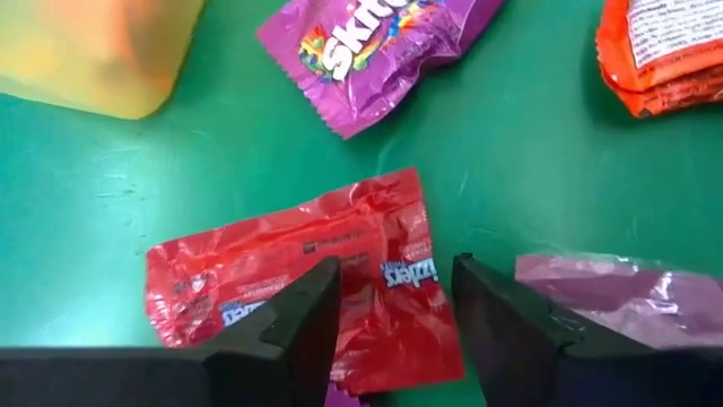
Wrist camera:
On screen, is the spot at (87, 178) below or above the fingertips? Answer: Above
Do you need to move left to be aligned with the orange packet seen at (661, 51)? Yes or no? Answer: No
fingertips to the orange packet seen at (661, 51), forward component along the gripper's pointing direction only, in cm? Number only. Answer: 0.6
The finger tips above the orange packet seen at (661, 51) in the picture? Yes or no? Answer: No
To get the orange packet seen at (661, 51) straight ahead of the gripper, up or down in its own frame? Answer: up
